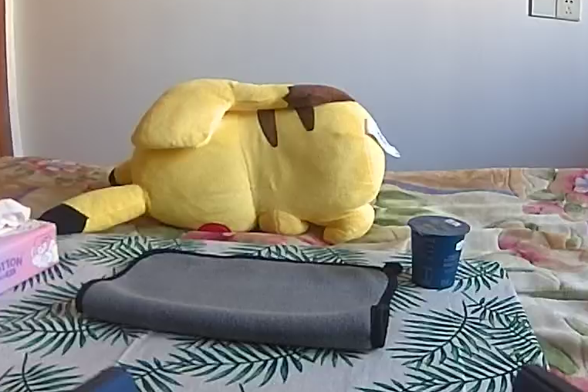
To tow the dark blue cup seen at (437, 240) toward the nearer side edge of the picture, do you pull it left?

no

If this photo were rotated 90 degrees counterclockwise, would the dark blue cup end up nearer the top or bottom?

top

